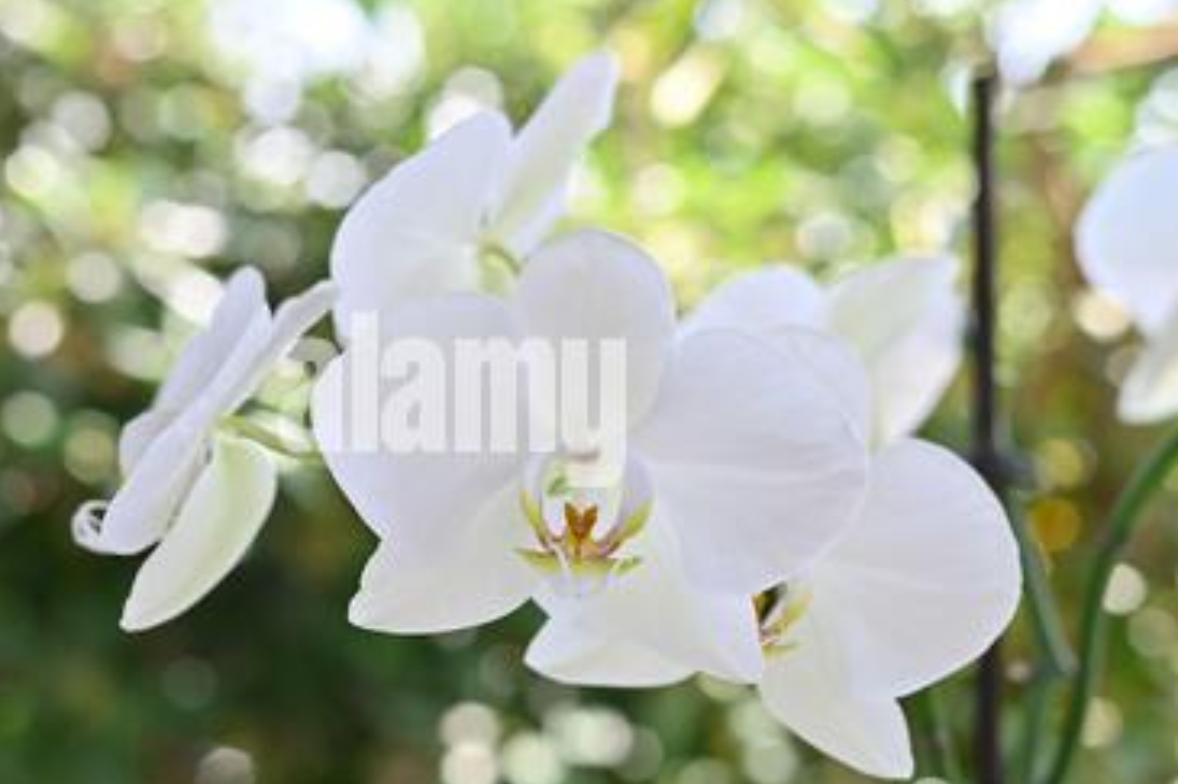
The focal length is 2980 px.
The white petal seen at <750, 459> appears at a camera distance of 51.9 cm.
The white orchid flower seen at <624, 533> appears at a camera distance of 52.5 cm.
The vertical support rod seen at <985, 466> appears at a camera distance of 62.6 cm.
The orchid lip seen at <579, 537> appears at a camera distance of 51.7 cm.
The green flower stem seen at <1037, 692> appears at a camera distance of 60.7 cm.
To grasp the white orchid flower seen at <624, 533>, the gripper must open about 9.3 cm.
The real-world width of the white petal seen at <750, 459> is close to 4.5 cm.
